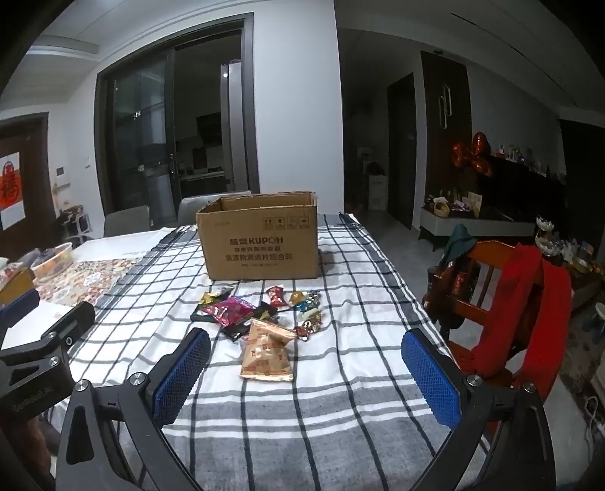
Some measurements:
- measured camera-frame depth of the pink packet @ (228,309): 0.347 m
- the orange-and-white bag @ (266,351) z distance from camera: 0.265 m
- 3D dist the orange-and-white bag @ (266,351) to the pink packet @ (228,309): 0.115 m
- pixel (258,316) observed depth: 0.355 m
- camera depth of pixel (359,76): 2.772 m
